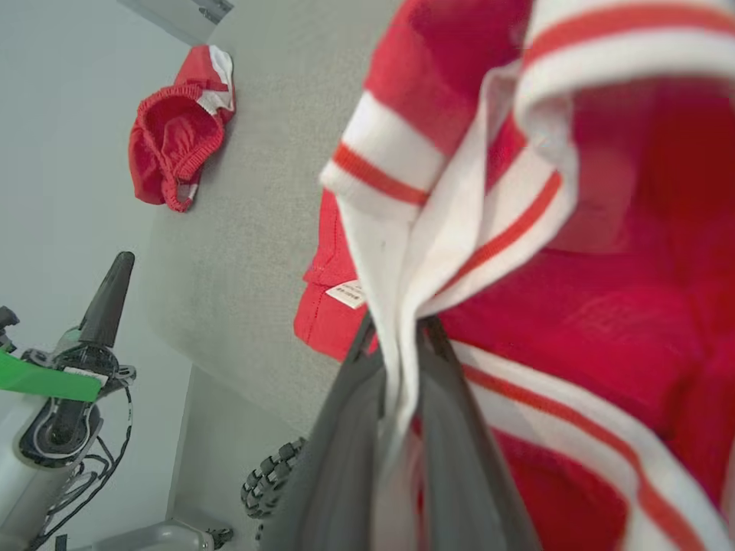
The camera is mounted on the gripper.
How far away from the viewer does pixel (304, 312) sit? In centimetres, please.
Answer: 29.7 centimeters.
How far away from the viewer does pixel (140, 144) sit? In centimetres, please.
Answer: 42.8 centimeters.
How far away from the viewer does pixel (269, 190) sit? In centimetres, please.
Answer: 35.7 centimeters.
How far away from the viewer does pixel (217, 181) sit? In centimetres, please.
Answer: 43.0 centimeters.
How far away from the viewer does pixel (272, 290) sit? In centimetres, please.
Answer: 33.2 centimeters.
